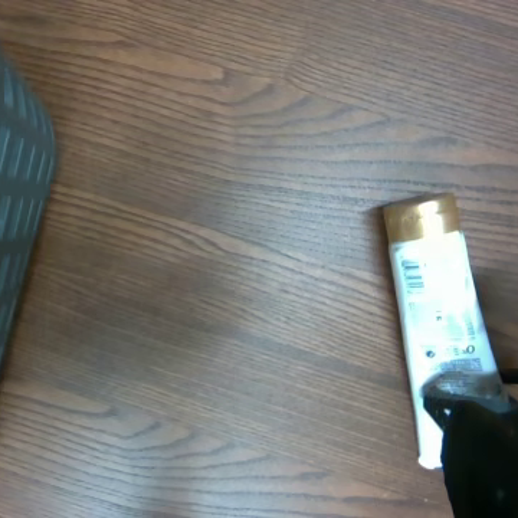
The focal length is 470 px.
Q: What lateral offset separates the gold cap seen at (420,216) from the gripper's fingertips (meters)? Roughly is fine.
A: right 0.16 meters
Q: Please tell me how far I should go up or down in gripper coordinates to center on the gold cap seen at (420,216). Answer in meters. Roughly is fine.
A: down 0.04 meters
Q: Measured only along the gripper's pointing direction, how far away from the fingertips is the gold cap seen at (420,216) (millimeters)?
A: about 230 millimeters
